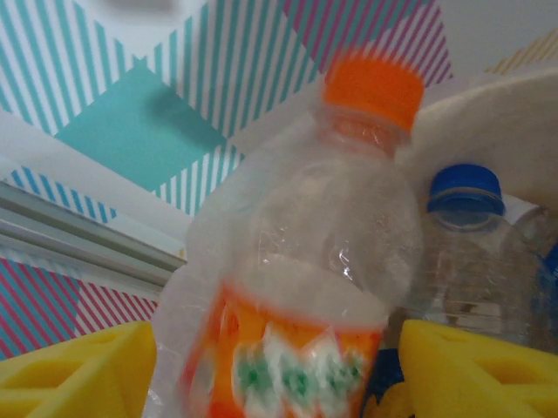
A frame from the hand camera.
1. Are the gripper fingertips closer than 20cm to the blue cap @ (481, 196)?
yes
